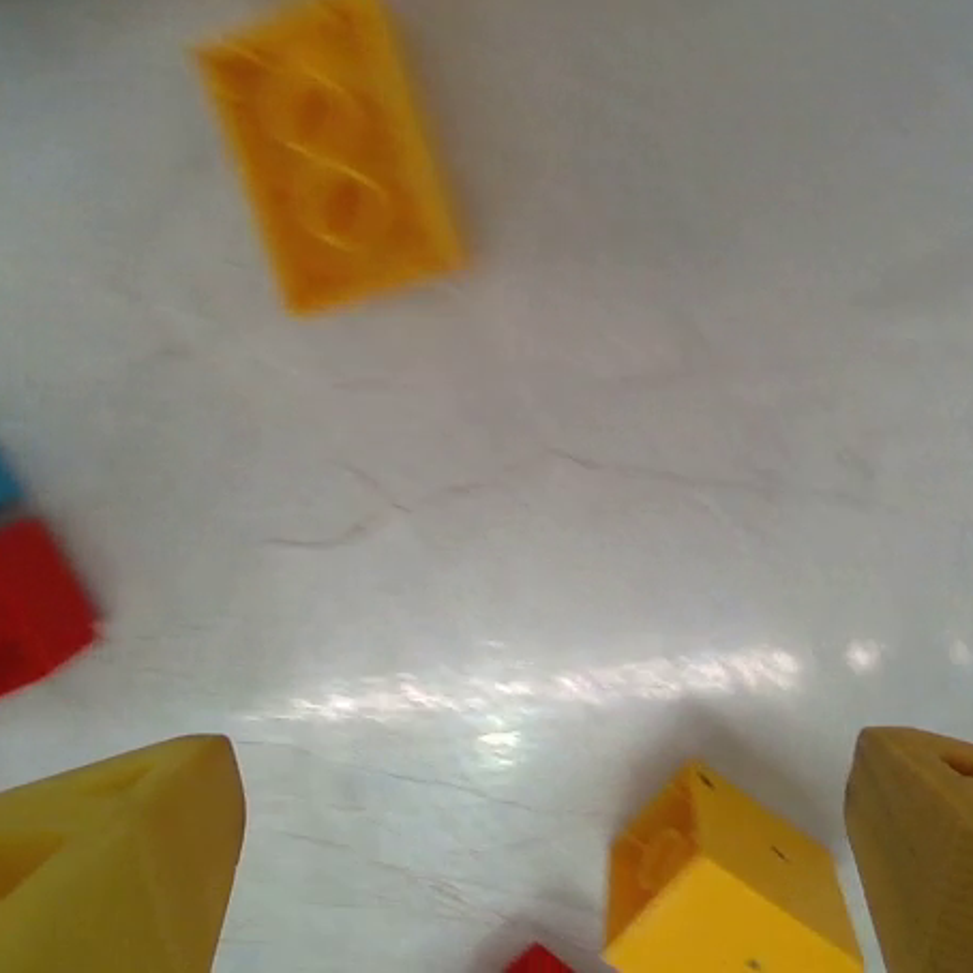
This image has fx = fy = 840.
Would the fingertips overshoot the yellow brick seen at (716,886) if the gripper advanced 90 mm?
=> Yes
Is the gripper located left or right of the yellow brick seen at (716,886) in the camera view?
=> Left
